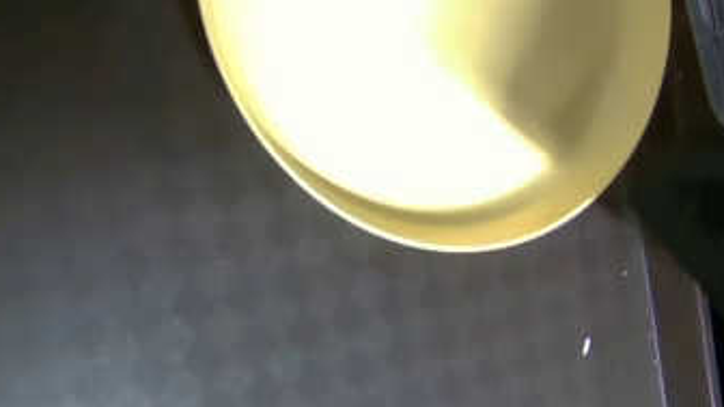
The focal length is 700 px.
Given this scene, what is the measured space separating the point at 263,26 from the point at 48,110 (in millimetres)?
74

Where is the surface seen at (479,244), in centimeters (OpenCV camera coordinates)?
(4.0, 1.5, 25.2)

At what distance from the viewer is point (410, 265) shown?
0.26 metres

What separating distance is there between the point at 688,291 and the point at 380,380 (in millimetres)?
142

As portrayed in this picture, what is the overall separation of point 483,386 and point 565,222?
0.238 feet

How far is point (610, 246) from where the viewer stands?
0.977 ft

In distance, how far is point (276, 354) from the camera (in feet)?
0.76

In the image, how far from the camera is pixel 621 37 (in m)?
0.29

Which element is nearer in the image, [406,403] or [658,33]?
[406,403]

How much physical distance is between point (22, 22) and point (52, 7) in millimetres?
10

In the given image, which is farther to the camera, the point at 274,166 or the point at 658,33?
the point at 658,33

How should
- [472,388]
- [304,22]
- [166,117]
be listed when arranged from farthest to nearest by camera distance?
[472,388] → [304,22] → [166,117]

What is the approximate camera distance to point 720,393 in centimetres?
30.9

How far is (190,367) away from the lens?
0.719 ft

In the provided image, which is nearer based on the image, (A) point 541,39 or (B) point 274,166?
(B) point 274,166

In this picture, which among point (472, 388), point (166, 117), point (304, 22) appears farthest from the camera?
point (472, 388)

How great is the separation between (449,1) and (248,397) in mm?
159

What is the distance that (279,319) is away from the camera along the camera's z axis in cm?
23.3

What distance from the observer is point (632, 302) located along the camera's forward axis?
30.2cm

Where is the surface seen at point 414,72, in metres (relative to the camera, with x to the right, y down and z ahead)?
(0.018, -0.047, 0.258)

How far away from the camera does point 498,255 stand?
10.77 inches

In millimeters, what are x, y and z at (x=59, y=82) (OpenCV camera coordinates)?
(-92, -37, 205)

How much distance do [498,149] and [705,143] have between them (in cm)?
10.5
